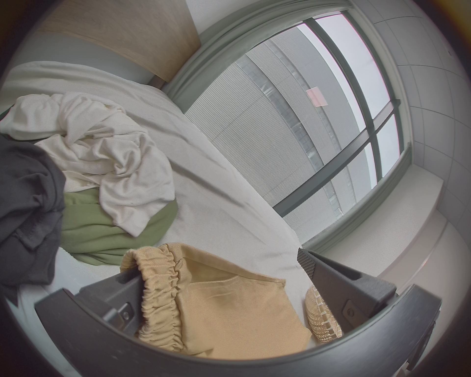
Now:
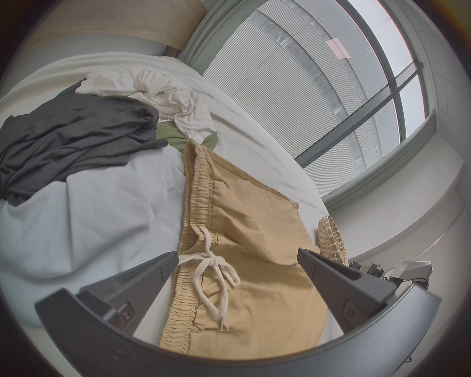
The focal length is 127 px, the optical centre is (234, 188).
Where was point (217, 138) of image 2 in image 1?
[177, 209]
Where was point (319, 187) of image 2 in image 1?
[299, 235]
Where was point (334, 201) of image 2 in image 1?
[316, 246]
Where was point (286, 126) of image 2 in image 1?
[266, 175]
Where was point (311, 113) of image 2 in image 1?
[291, 161]
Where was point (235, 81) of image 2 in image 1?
[217, 125]
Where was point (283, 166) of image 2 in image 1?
[264, 225]
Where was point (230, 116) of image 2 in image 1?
[205, 167]
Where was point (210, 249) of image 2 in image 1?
out of view
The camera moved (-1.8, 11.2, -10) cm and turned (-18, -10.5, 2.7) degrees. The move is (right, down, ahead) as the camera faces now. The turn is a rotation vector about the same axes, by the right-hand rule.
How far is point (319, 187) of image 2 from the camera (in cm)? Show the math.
In image 1: (299, 235)
Lens distortion: too large to triangulate
Depth ≈ 154.1 cm
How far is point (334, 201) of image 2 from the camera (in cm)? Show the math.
In image 1: (316, 246)
Lens distortion: too large to triangulate
Depth ≈ 152.8 cm
